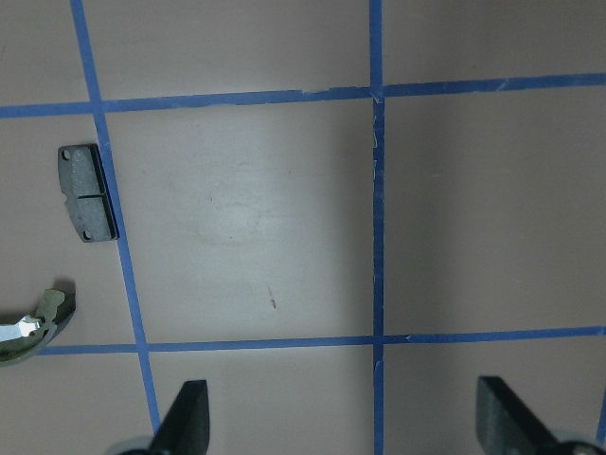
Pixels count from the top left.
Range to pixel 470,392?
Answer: Depth: 459 mm.
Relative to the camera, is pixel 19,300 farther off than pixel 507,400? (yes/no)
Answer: yes
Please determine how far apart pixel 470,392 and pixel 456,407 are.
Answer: ~22 mm
